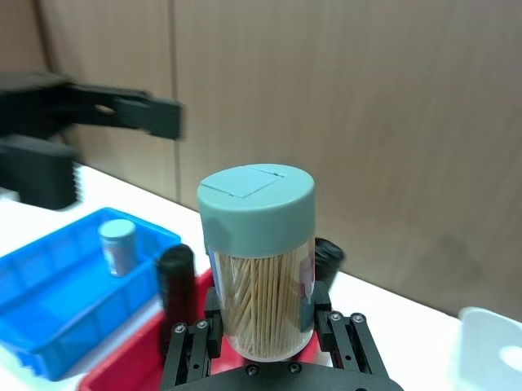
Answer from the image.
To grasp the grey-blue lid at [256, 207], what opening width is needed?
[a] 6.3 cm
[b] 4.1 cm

b

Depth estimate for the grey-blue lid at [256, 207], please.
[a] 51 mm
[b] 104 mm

b

